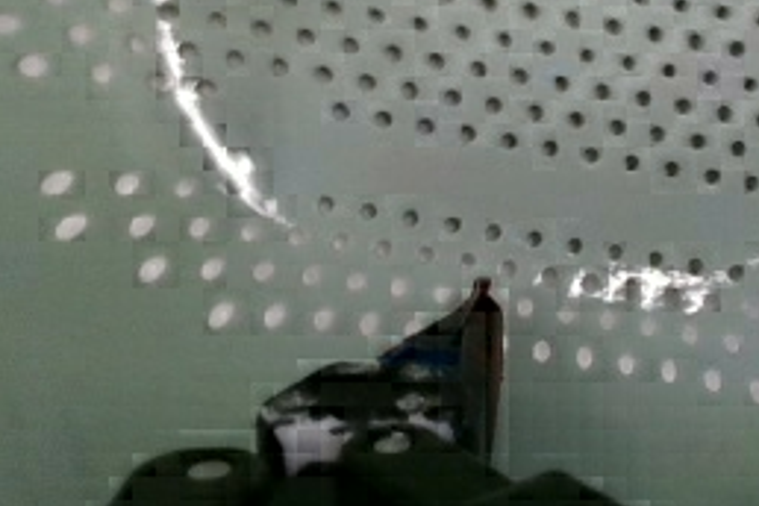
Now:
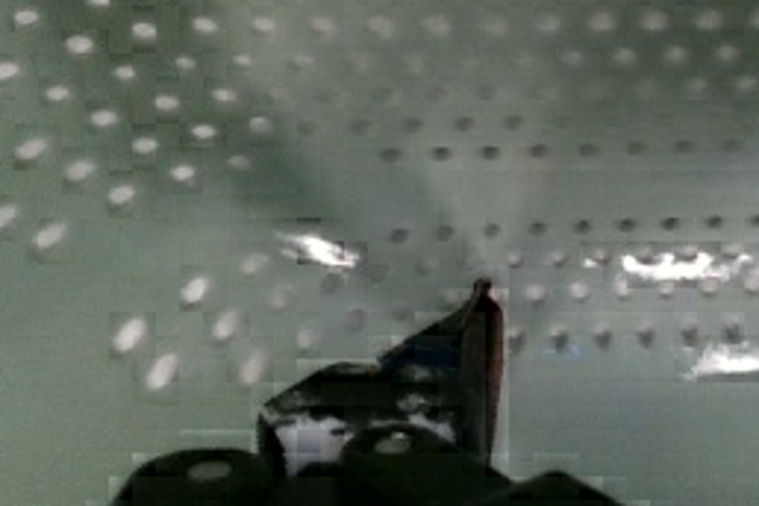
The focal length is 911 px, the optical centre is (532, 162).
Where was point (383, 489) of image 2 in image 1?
on the gripper
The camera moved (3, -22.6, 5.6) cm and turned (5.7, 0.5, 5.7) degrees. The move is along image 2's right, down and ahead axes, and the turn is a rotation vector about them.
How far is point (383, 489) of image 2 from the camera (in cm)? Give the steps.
In image 1: it moves with the camera, so can't triangulate
Depth ≈ 9.7 cm
